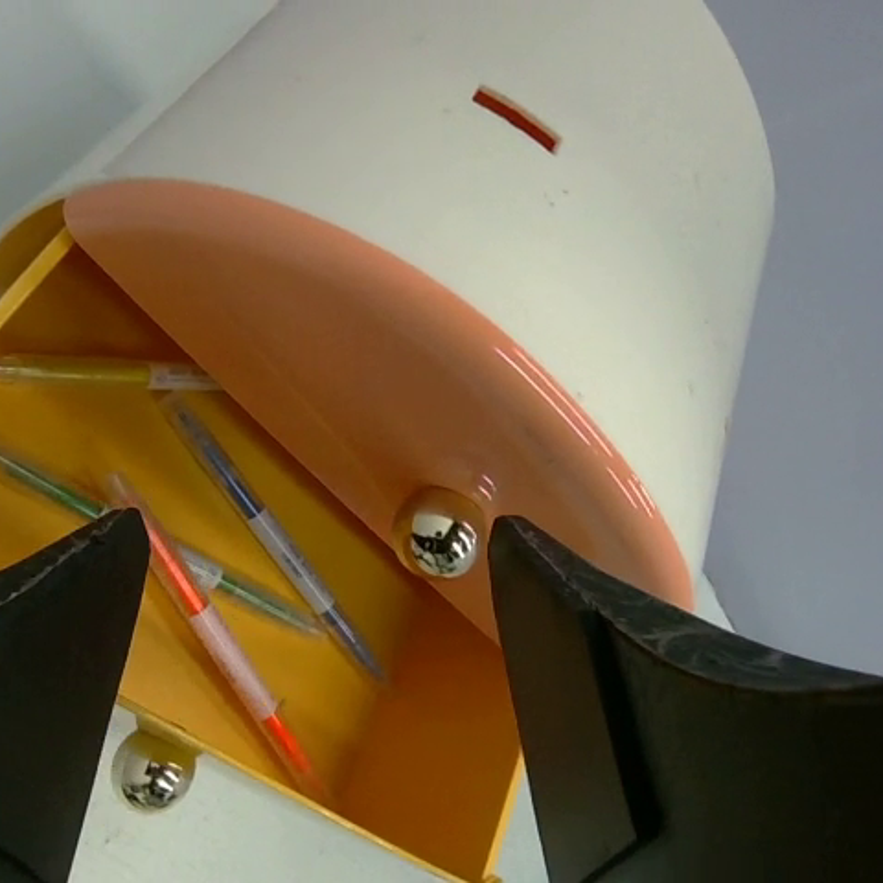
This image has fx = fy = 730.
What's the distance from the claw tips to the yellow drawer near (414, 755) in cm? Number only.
16.3

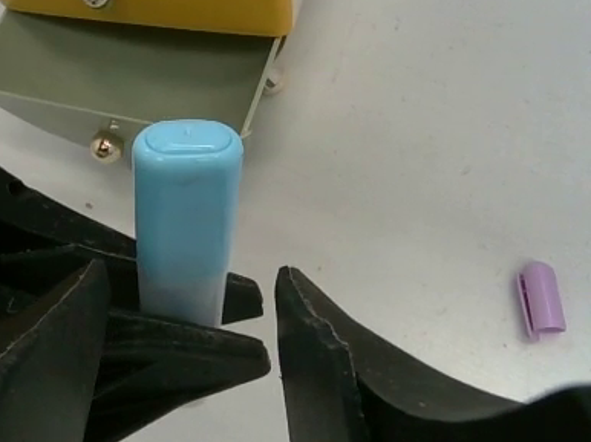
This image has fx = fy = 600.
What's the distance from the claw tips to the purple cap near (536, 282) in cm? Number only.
27.6

